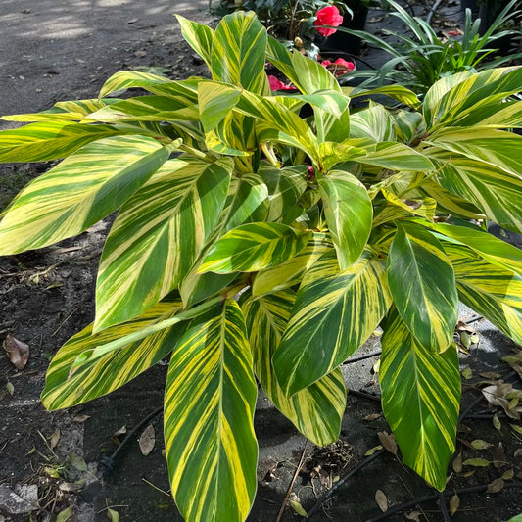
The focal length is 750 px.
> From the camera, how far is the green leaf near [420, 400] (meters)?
1.18 m
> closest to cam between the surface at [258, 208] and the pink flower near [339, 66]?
The surface at [258, 208]
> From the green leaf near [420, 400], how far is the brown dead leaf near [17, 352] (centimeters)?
81 cm
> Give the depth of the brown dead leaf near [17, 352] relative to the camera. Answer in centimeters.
151 cm
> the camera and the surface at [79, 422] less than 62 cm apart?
No
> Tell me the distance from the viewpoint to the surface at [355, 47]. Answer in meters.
2.54 m
